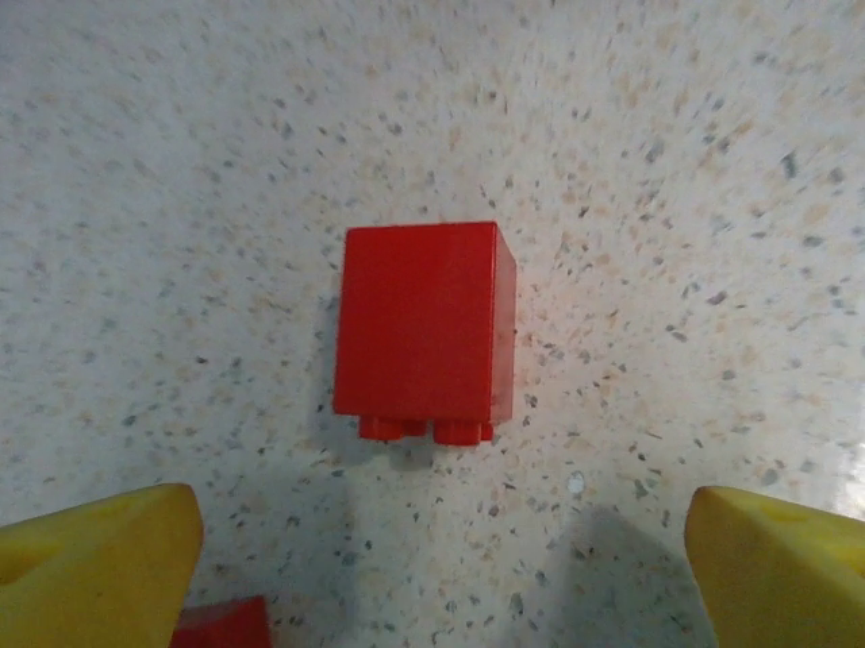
Say how far the tool tip is from the red lego at (427, 307). Tell me briefly.
Looks like 3.8 centimetres.

